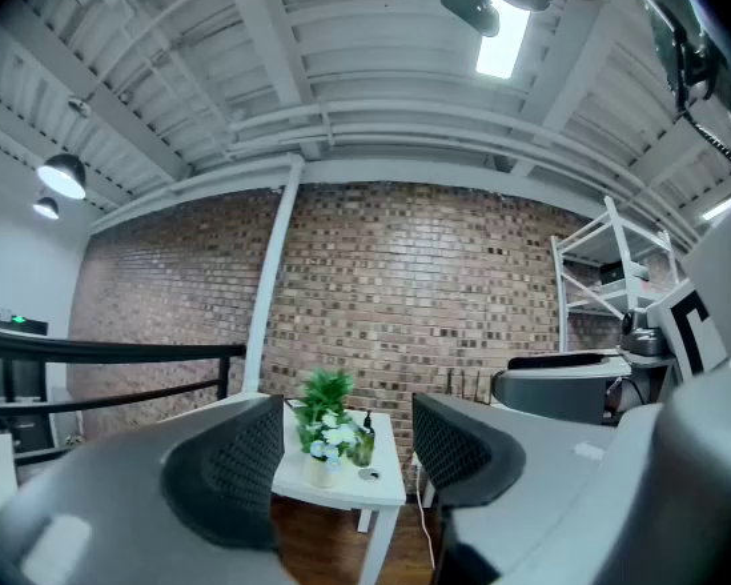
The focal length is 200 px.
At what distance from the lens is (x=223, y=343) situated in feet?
4.176

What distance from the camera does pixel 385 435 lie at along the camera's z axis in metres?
0.703

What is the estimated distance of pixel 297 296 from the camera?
1.331m

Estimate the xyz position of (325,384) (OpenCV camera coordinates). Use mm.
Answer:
(-110, 257, 522)

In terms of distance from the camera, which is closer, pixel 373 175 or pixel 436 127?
pixel 436 127

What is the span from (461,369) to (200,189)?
2893mm

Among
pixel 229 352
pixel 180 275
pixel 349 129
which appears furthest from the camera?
pixel 180 275

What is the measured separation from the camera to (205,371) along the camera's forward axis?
4.009 ft

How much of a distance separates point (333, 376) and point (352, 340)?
704mm

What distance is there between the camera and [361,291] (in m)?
1.318

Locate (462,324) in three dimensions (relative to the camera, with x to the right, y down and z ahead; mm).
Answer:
(631, 203, 1237)

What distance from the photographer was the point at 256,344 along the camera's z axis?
1100mm

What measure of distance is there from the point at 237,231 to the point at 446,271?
5.499 feet

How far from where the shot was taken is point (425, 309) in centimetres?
127.0

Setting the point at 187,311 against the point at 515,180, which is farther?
the point at 515,180

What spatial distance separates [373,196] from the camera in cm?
148.7

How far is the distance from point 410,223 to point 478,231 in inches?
20.42

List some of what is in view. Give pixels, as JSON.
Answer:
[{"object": "bottle", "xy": [365, 441]}]
